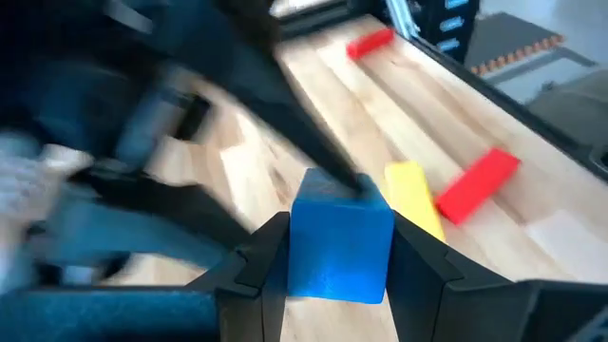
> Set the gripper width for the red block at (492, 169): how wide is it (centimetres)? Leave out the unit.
3.0
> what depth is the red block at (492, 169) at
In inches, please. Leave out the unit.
11.1
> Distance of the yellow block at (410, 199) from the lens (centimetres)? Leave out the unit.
27.6
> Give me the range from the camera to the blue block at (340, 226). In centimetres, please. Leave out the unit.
8.7
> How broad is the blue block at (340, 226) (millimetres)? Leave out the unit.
29
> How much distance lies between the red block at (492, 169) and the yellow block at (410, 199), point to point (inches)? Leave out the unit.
3.2
